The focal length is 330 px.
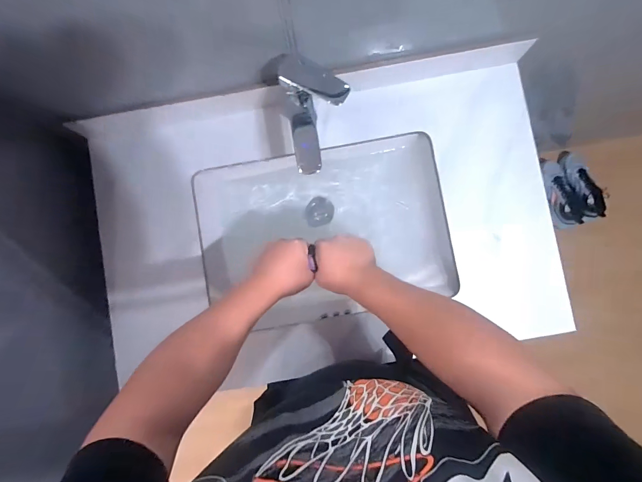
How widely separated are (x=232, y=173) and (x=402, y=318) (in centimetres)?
44.5

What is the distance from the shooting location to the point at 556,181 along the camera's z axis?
1.275 meters

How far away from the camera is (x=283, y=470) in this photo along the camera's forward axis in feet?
0.850

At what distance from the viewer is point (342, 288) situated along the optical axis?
0.461 m

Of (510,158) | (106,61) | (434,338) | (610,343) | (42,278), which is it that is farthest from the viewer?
(610,343)

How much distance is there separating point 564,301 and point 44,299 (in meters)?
0.858

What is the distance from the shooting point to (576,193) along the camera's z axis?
128.9cm

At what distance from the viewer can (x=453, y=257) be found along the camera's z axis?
0.586 meters

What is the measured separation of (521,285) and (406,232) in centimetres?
22.2

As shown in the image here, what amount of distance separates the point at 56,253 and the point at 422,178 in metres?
0.645

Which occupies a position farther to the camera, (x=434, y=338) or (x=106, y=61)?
(x=106, y=61)

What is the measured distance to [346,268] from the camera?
451 millimetres

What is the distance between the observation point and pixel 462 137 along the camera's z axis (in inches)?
22.89

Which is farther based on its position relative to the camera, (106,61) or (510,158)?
(510,158)

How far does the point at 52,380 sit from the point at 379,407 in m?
0.568

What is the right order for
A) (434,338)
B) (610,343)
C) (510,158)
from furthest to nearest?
(610,343) > (510,158) > (434,338)

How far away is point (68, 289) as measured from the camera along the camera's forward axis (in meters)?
0.574

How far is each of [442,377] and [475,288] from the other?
275mm

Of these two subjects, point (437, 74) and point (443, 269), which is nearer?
point (437, 74)

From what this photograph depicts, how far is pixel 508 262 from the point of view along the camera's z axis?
0.585 meters

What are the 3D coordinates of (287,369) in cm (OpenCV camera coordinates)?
(-5.6, 21.6, 55.7)

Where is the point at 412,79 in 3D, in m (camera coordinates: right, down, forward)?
(0.156, -0.275, 0.562)

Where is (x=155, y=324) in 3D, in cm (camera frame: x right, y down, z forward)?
(-29.0, 14.6, 57.8)
